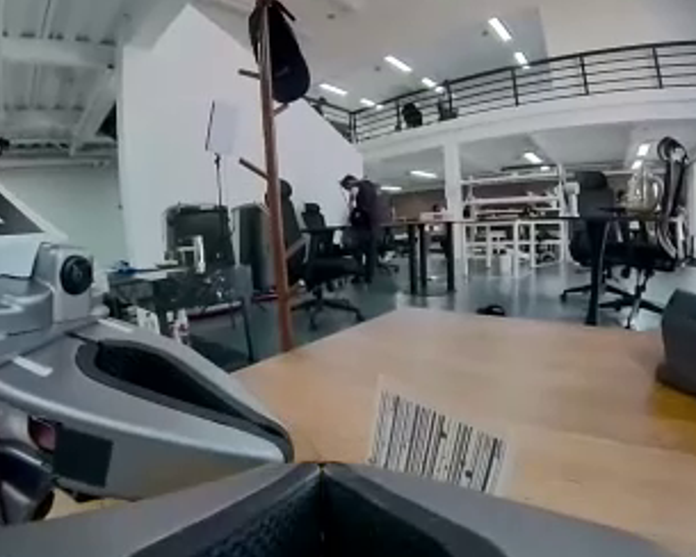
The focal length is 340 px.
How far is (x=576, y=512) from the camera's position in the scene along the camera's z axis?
0.226 meters

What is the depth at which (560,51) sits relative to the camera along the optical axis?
4.926 metres

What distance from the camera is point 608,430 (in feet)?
1.069

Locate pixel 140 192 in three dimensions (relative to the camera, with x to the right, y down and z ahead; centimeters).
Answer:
(-163.1, -69.0, 242.5)

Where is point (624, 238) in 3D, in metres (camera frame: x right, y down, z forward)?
(1.793, -0.266, 1.934)

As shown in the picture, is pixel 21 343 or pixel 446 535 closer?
pixel 446 535

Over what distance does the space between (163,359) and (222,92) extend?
3680 millimetres

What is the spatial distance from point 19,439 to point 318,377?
484 mm

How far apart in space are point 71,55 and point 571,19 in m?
7.063

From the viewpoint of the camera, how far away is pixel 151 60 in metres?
2.352

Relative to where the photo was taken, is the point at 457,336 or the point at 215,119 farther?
the point at 215,119

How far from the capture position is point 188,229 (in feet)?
8.960

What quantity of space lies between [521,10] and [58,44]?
6.661m

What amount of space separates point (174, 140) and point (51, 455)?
3.169 meters

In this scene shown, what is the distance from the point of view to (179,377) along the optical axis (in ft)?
0.478

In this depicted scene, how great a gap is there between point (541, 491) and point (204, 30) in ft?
13.233

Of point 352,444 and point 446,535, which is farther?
point 352,444

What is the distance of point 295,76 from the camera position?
0.896 metres

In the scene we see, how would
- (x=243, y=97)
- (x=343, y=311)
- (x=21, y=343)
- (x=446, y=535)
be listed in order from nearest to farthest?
(x=446, y=535) < (x=21, y=343) < (x=343, y=311) < (x=243, y=97)

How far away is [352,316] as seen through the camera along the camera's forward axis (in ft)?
8.900

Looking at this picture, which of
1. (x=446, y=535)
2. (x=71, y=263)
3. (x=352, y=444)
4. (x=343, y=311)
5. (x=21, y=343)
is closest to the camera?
(x=446, y=535)

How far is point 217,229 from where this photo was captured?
114.15 inches

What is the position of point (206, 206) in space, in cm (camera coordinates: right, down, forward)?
(-122.9, -63.6, 284.3)
